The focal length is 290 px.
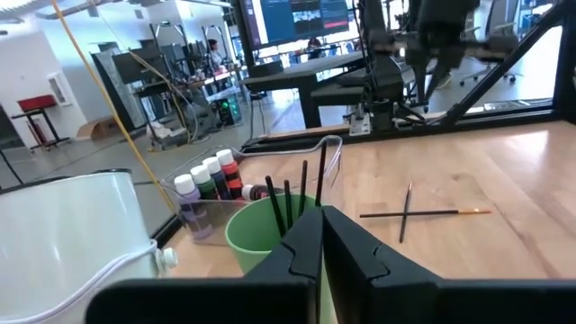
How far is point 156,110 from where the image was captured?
4600 mm

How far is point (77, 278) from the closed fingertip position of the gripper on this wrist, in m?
0.177

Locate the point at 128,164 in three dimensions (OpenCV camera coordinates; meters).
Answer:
(-2.047, -0.009, 3.656)

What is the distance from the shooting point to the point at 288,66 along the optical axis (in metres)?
1.348

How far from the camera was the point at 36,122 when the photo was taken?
516.9 cm

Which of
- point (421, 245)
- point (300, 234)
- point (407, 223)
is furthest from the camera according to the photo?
point (407, 223)

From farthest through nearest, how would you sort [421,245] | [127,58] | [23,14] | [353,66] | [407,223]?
[23,14] > [127,58] > [353,66] > [407,223] > [421,245]

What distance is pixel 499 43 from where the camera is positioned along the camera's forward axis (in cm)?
36.4

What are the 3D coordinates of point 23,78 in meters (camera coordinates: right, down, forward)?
(-4.565, -1.476, 4.939)

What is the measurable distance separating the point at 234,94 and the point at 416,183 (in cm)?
491.2

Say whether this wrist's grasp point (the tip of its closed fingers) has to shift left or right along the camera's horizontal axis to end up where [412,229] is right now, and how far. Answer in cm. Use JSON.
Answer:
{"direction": "right", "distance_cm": 15.1}

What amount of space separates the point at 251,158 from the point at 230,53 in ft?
15.987

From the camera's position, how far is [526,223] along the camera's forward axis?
350mm

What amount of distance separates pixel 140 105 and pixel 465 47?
495.5 cm

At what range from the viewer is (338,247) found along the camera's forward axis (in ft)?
0.256

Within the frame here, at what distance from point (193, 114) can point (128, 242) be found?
4652 millimetres

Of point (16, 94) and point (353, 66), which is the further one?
point (16, 94)

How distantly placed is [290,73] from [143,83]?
3.807 metres

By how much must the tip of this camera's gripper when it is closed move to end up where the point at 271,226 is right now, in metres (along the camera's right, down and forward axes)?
(-0.028, 0.039, 0.168)

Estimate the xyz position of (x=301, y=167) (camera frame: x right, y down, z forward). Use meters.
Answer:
(0.023, 0.006, 0.643)

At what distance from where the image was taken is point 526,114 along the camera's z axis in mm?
621

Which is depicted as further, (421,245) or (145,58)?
(145,58)

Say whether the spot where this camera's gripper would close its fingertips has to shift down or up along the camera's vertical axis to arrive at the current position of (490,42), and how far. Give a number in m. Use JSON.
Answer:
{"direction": "up", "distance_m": 0.175}

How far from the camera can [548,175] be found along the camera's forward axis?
43.0cm

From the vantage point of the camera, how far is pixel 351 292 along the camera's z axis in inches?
2.72

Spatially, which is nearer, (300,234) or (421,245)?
(300,234)

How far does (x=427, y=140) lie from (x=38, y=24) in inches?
256.64
